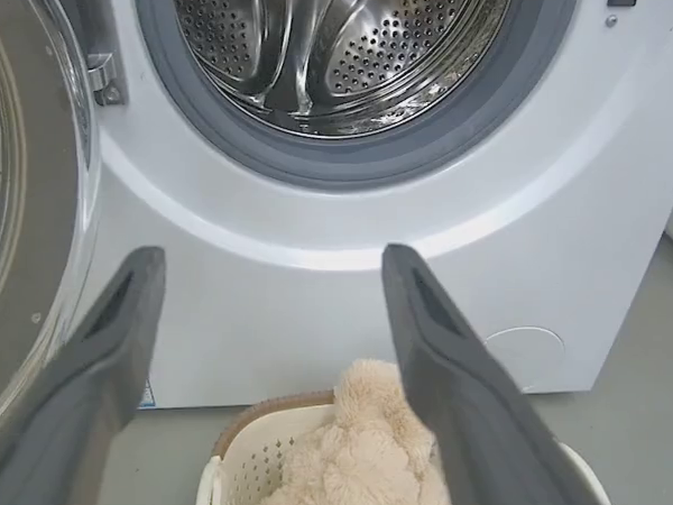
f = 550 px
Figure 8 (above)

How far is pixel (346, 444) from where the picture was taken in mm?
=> 468 millimeters
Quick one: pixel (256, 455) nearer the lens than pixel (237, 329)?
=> yes
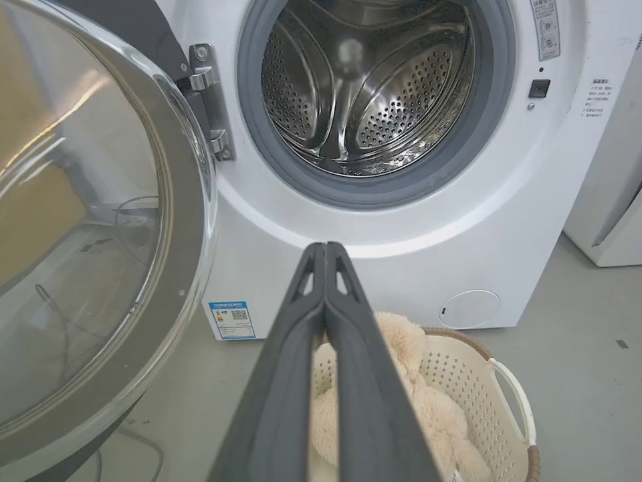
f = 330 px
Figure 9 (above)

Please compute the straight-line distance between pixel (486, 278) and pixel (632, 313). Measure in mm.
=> 427 millimeters
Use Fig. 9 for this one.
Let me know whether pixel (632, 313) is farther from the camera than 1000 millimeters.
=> no
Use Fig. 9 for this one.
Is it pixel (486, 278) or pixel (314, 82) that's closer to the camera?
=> pixel (486, 278)
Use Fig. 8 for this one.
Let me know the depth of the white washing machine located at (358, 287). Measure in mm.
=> 556 millimeters
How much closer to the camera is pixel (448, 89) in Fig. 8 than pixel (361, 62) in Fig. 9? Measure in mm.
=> 189 millimeters
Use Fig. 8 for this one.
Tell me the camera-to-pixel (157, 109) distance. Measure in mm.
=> 445 millimeters
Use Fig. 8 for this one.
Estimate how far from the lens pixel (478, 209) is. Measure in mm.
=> 530 millimeters
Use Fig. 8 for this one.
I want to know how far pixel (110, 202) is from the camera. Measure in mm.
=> 469 millimeters
